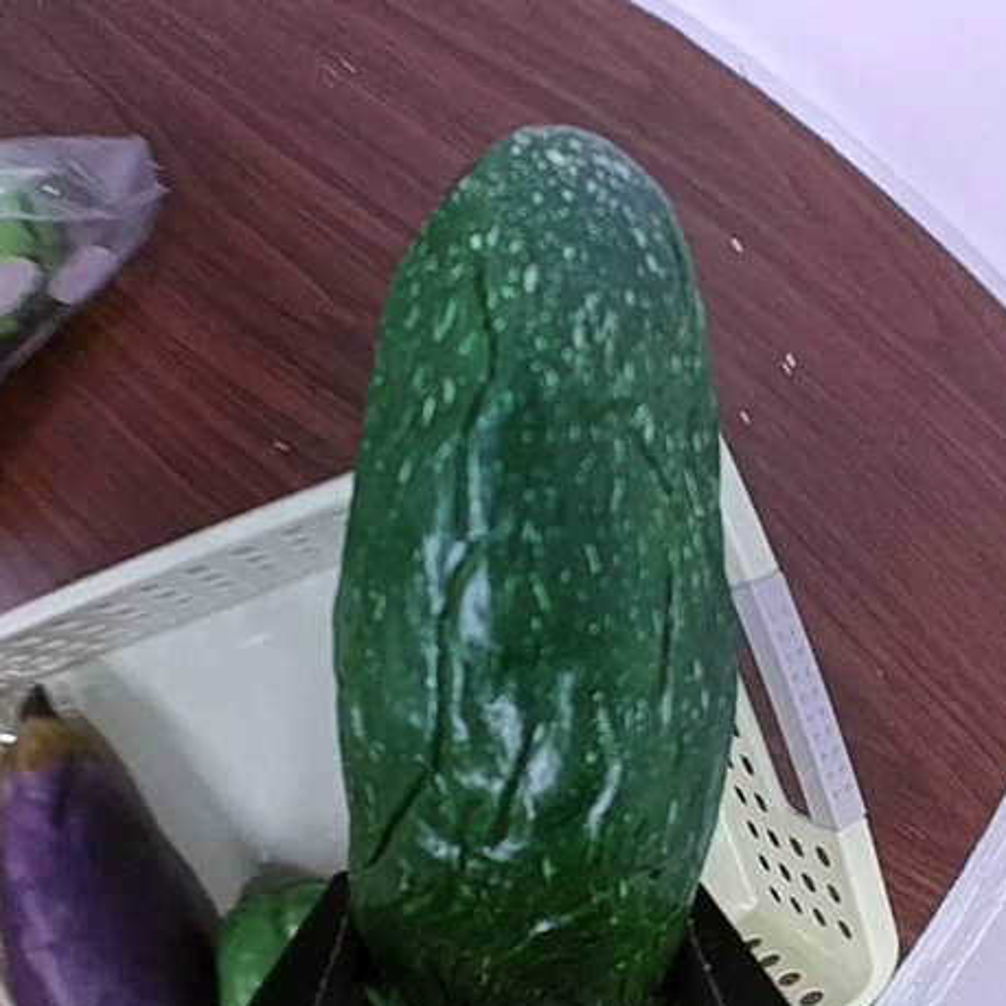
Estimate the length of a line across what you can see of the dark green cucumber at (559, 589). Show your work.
Real span ≈ 3.6 cm
Edges: (338, 589), (728, 589)
Span in pixels = 728 − 338 = 390 px
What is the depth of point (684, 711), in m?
0.063
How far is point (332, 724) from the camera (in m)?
0.252
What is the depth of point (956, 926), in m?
0.277
